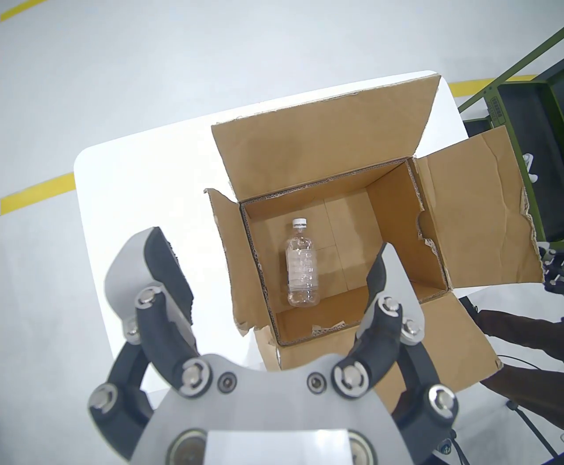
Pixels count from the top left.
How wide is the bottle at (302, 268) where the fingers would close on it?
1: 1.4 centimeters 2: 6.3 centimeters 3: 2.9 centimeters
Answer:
2
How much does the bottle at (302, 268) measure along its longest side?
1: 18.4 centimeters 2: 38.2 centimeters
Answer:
1
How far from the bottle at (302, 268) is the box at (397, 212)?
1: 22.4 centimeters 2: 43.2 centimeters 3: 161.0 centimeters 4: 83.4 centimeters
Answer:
1
